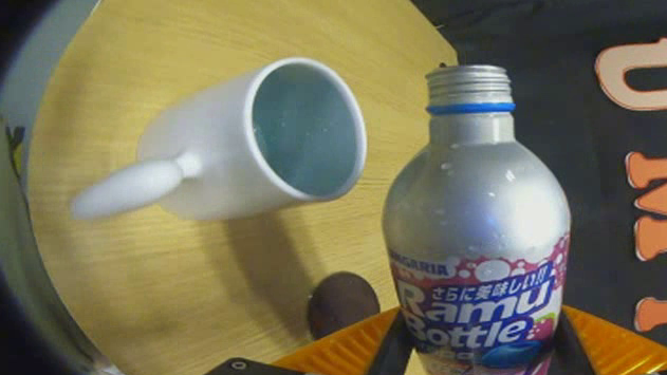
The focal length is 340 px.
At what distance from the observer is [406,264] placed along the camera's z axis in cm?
10.2

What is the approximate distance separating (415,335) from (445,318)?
26mm

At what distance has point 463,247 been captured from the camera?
0.282 feet

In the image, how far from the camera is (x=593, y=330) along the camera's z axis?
0.086 metres

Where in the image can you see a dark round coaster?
(343, 303)

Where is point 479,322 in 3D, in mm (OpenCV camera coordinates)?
(42, 50, 92)

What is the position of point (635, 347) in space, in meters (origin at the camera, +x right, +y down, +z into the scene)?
(0.090, 0.064, 0.066)

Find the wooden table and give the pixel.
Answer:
[211, 8]

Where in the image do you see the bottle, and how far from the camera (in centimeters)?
(476, 241), 8.4 centimeters

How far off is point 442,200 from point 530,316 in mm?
54

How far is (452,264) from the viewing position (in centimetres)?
8.9

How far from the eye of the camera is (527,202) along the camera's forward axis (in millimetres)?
82

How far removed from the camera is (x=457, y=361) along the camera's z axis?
0.341 ft

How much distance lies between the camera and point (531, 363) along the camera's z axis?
3.82 inches

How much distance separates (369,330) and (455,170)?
79mm

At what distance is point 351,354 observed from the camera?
0.105 m

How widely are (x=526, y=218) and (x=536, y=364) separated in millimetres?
77

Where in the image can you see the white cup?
(254, 141)
